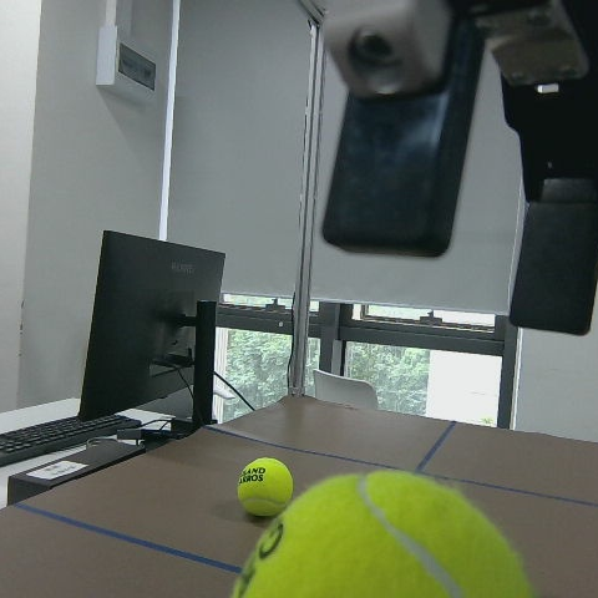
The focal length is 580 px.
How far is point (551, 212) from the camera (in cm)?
17.7
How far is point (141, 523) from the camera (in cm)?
65.6
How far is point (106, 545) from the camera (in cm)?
60.1
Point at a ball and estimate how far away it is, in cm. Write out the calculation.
Pixel: (264, 482)
Edge pixels: (264, 457), (264, 515)
Size in the image = 515 − 457 = 58 px
Real size ≈ 6.6 cm
Distance = focal length × real size ÷ size in the image = 580 × 6.6 ÷ 58 = 66.0 cm
